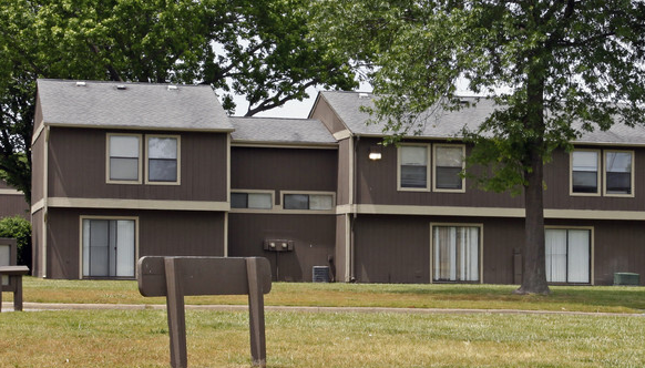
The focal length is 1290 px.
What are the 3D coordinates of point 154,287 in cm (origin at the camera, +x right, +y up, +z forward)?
(-140, -86, 1086)

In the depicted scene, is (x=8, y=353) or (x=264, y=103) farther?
(x=264, y=103)

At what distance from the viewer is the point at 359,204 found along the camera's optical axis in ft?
140

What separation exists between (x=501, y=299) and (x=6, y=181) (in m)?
34.8

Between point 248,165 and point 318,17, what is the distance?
1435 cm

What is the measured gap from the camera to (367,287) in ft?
111

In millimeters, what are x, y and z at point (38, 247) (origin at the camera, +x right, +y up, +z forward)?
(-9626, -2153, 44284)

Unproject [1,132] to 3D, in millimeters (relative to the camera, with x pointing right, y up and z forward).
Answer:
(-13547, 2192, 55155)

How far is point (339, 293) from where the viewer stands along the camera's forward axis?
92.0 ft

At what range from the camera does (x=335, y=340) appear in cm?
1411

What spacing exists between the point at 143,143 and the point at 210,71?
1194 cm

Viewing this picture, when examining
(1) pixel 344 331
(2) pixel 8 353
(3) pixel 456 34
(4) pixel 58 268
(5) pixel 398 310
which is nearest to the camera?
(2) pixel 8 353

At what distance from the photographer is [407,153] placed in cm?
4340

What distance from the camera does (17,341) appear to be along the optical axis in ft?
42.4

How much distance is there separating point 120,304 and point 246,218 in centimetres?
2155

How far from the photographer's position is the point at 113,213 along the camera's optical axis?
42598 mm

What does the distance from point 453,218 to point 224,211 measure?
7904 millimetres

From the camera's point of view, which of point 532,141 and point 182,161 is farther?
point 182,161

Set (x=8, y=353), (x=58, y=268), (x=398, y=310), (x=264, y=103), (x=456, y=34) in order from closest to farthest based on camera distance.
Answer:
(x=8, y=353) → (x=398, y=310) → (x=456, y=34) → (x=58, y=268) → (x=264, y=103)

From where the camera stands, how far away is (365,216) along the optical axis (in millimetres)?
43560

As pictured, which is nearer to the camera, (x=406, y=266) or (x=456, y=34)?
(x=456, y=34)

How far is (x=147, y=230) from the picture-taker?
43.0m

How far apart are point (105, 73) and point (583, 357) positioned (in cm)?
4155
